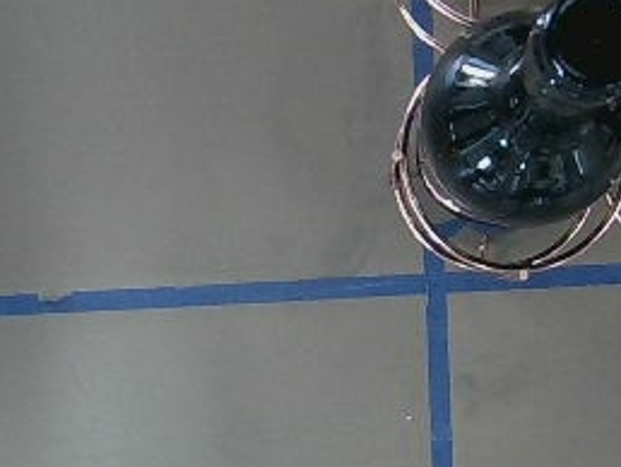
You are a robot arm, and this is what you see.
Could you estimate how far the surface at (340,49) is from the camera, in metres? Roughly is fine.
0.53 m

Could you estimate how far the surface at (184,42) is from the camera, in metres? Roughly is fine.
0.53 m

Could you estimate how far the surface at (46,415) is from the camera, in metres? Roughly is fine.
0.53 m

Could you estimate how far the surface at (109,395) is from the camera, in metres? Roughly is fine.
0.53 m

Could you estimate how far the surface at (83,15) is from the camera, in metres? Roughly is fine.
0.53 m

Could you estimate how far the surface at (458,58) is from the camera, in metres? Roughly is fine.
0.37 m

